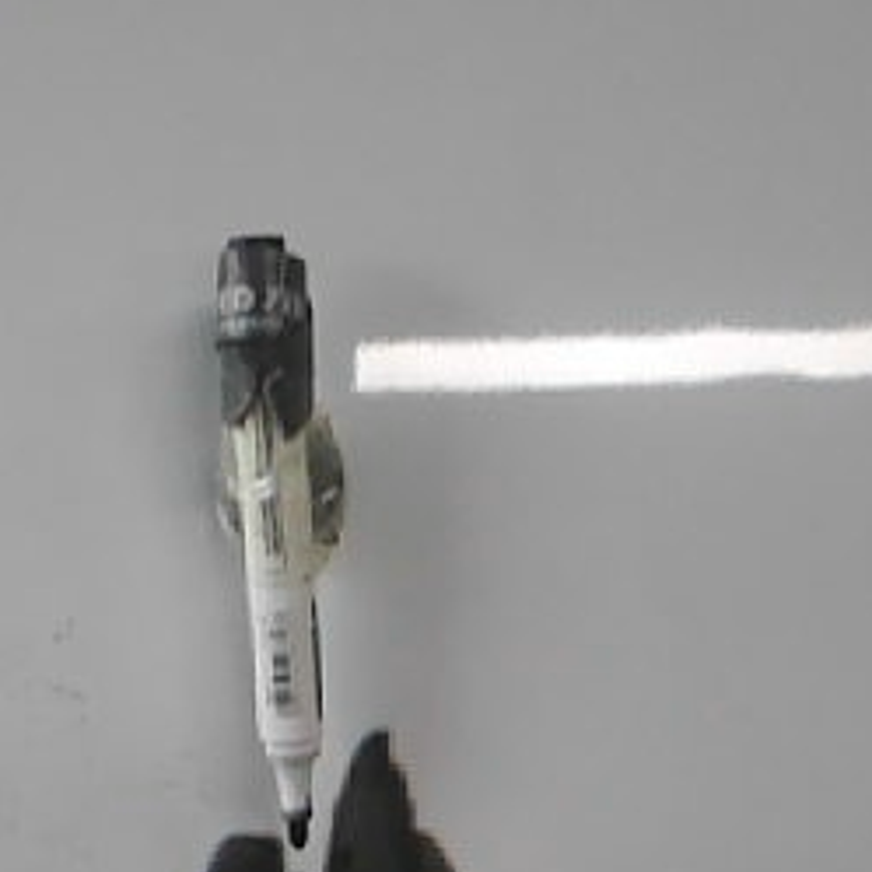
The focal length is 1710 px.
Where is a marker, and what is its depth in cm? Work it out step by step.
Pixel: (281, 460)
Opposite edges: (272, 235), (299, 844)
Size in pixels = √((299 - 272)² + (844 - 235)²) = 610 px
Actual size ≈ 13.8 cm
Depth = focal length · actual size / size in pixels = 1710 · 13.8 / 610 = 38.7 cm
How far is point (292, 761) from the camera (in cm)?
38.5
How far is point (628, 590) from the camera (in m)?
0.401
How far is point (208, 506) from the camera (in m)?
0.395
